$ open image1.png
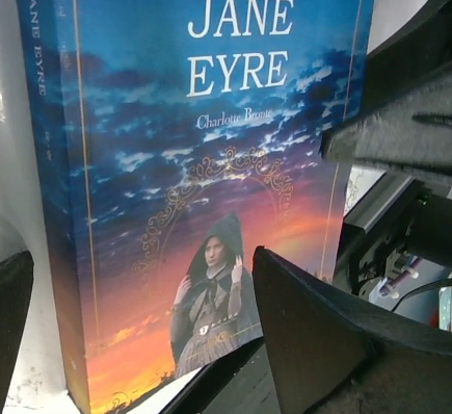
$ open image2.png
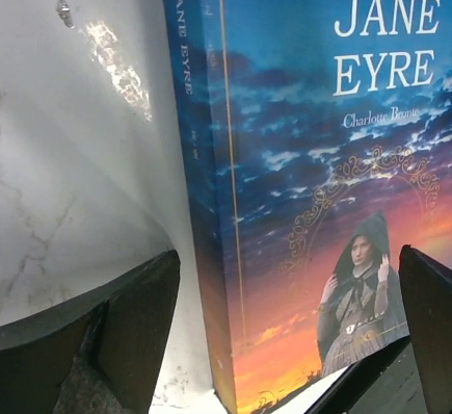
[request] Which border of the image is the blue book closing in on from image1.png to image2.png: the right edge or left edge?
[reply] right edge
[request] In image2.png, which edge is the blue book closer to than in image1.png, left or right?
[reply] right
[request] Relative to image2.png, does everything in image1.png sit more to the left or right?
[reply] left
